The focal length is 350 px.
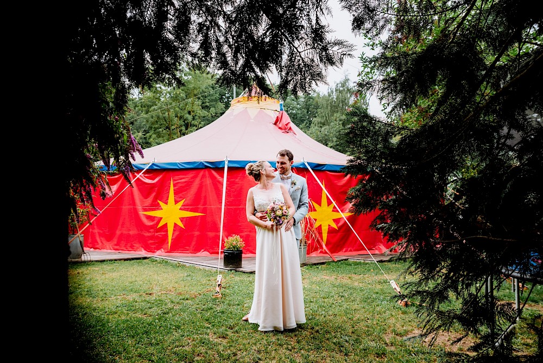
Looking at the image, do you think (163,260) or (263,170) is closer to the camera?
(263,170)

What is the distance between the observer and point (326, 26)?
7.91ft

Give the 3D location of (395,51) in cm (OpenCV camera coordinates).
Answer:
(89, -93, 247)

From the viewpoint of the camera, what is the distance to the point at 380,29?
2.45 m

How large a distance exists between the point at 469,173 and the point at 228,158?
5.90 meters

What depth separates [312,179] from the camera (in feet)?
27.9

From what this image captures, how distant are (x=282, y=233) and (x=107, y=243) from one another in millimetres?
6987

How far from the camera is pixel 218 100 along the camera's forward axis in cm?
2252

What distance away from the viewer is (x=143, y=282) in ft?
18.6

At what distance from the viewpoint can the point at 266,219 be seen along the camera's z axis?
3699 mm

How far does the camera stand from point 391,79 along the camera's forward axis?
231 centimetres

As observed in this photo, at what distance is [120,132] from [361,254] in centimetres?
743

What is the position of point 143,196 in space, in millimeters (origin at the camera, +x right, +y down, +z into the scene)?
(-3152, 368, 8523)

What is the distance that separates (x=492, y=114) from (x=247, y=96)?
162cm

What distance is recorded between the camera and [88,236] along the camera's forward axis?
30.0 feet

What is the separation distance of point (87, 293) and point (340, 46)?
15.8ft

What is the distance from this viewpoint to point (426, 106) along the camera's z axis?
17.7 feet

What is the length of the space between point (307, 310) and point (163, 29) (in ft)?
11.3

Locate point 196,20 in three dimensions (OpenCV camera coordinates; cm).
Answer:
(-51, -108, 233)

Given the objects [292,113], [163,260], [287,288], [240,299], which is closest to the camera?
[287,288]

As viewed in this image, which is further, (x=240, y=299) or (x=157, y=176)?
(x=157, y=176)

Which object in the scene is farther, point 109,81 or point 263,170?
point 263,170

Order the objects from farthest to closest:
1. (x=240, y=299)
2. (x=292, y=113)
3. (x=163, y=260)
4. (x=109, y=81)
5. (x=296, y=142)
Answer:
1. (x=292, y=113)
2. (x=296, y=142)
3. (x=163, y=260)
4. (x=240, y=299)
5. (x=109, y=81)
